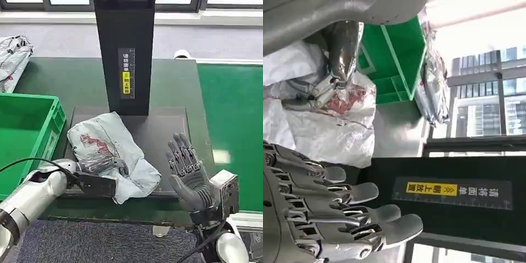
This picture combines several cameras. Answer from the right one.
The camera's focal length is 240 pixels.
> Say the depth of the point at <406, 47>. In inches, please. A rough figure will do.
The camera is 28 in from the point at <406, 47>.
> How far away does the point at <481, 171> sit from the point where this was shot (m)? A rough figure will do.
About 0.41 m.
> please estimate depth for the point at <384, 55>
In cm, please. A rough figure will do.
Around 52 cm.
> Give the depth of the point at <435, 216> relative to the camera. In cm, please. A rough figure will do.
Somewhere near 39 cm.
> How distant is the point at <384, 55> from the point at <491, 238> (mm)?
I'd say 394 mm.
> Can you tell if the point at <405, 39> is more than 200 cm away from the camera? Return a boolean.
false
